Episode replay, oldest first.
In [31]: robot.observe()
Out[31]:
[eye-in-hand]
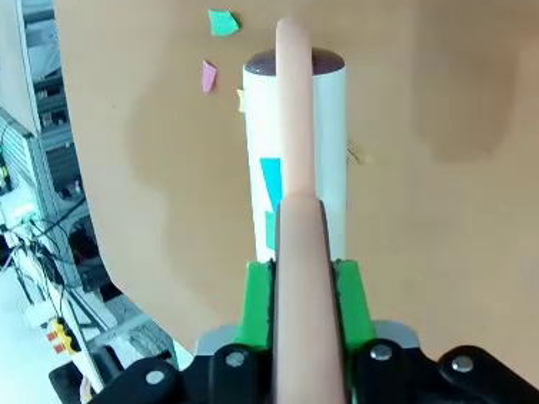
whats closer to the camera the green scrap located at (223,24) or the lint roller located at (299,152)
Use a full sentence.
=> Of the lint roller located at (299,152) and the green scrap located at (223,24), the one nearer the lens is the lint roller.
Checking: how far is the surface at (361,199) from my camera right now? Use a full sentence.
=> As far as I can tell, the surface at (361,199) is 344 millimetres from the camera.
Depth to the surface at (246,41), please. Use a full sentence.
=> Along the camera's viewing axis, the surface at (246,41) is 381 millimetres out.
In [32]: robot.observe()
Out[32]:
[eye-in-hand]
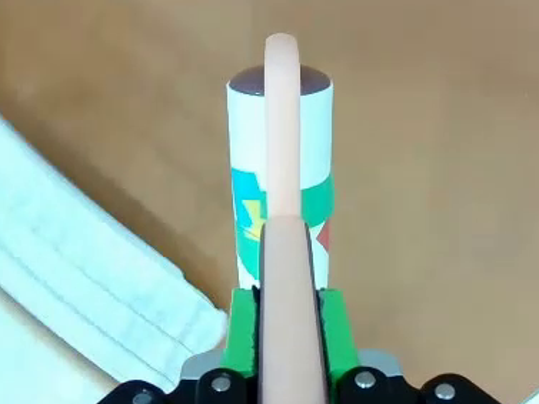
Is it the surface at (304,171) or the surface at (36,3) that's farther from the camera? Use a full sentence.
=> Of the surface at (304,171) and the surface at (36,3), the one farther from the camera is the surface at (36,3).
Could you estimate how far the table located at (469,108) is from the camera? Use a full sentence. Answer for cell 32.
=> The camera sees the table located at (469,108) at a depth of 321 millimetres.
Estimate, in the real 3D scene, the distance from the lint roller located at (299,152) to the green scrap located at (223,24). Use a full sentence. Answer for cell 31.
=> The distance separating the lint roller located at (299,152) and the green scrap located at (223,24) is roughly 258 millimetres.
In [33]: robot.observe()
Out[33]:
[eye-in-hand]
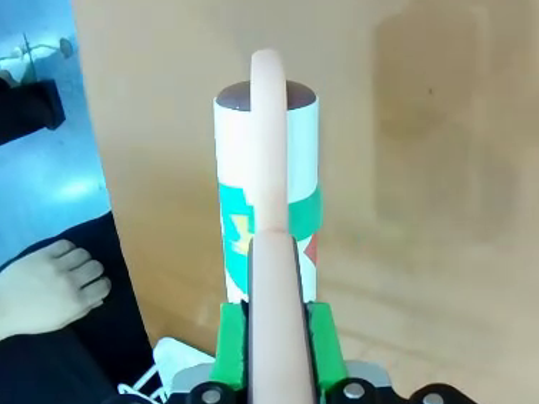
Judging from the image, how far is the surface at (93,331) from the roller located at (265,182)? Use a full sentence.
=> Going straight from the surface at (93,331) to the roller located at (265,182) covers 494 millimetres.
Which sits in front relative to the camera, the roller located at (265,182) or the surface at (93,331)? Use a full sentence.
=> Of the surface at (93,331) and the roller located at (265,182), the one nearer the lens is the roller located at (265,182).
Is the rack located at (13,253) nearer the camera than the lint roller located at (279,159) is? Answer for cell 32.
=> Nope
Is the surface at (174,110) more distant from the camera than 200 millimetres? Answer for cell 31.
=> Yep
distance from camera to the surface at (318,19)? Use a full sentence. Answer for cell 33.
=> The depth of the surface at (318,19) is 261 millimetres.
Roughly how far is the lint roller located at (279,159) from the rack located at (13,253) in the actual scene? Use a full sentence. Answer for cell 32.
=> A string stretched from the lint roller located at (279,159) to the rack located at (13,253) would measure 364 millimetres.
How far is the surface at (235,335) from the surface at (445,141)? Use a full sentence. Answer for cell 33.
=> A string stretched from the surface at (235,335) to the surface at (445,141) would measure 170 millimetres.
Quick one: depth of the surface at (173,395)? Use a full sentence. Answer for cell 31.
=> In camera coordinates, the surface at (173,395) has a depth of 104 millimetres.
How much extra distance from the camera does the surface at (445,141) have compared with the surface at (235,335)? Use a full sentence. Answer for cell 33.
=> Seen from the camera, the surface at (445,141) lies further off than the surface at (235,335) by about 125 millimetres.
